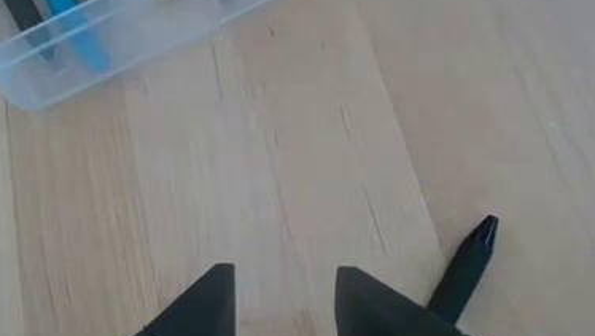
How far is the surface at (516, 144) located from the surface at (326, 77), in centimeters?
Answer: 6.9cm
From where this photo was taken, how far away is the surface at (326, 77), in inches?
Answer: 7.7in
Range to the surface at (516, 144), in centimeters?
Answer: 18.5cm
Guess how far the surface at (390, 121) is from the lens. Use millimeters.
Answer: 188mm
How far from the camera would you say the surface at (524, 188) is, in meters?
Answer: 0.179m
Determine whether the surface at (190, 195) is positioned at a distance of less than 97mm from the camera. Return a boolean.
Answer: false
